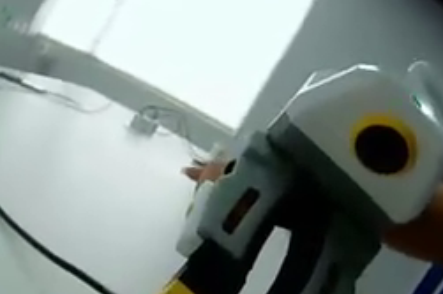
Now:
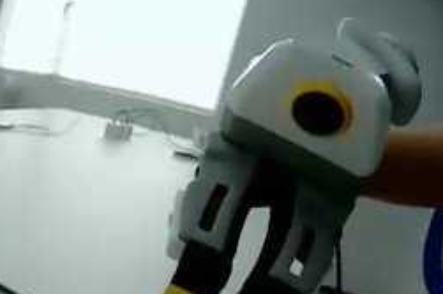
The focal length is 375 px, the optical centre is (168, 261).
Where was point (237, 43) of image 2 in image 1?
[277, 69]
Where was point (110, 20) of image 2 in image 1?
[160, 16]
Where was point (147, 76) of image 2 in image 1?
[180, 80]
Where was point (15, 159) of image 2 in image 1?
[43, 123]
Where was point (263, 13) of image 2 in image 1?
[309, 49]
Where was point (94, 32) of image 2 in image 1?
[141, 24]
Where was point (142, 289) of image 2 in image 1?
[155, 276]
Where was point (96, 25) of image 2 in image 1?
[145, 18]
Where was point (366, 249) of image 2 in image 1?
out of view
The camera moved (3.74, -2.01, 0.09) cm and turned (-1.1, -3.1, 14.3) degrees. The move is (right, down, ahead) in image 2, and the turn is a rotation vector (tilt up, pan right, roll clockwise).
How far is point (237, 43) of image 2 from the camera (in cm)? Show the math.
Match in image 1: (277, 69)
Lens distortion: too large to triangulate
Depth ≈ 198.1 cm
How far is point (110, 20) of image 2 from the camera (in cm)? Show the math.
Match in image 1: (160, 16)
Lens distortion: too large to triangulate
Depth ≈ 211.1 cm
